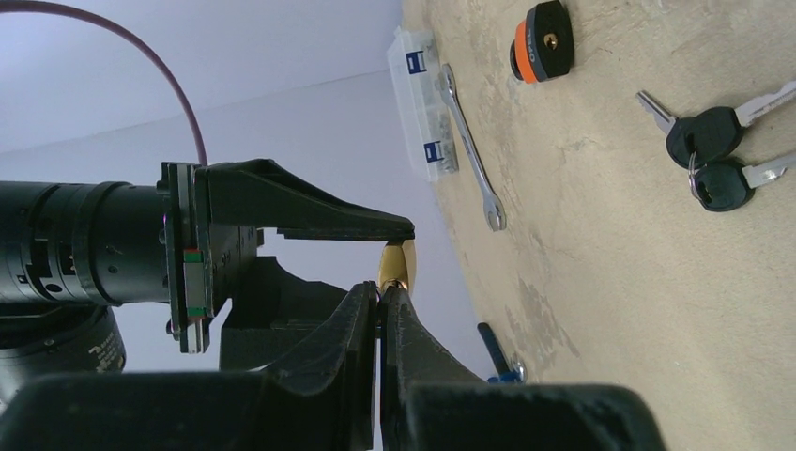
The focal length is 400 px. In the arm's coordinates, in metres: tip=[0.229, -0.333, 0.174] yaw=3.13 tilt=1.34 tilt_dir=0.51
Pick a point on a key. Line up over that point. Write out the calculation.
Key: pixel (727, 180)
Spot straight below the gripper: (773, 192)
Offset right in the image ≈ -0.010 m
Offset up in the image ≈ -0.009 m, after correcting for the viewing angle (in raw pixels, the point is above the landing spot)
Image right, in the arm's axes = (cos(yaw), sin(yaw)) = (cos(3.13), sin(3.13)) = (-1.000, 0.012)
Image up, in the arm's axes = (-sin(yaw), cos(yaw)) = (-0.012, -1.000)
Move = offset right * image right + offset up * image up = -0.010 * (-1.000, 0.012) + (-0.009) * (-0.012, -1.000) = (0.010, 0.009) m
Target = tip + move = (0.229, -0.333) + (0.010, 0.009) = (0.239, -0.324) m
Length of the move = sqrt(0.010^2 + 0.009^2) = 0.013 m
Already lined up (within 0.02 m)? 0.013 < 0.02, so yes
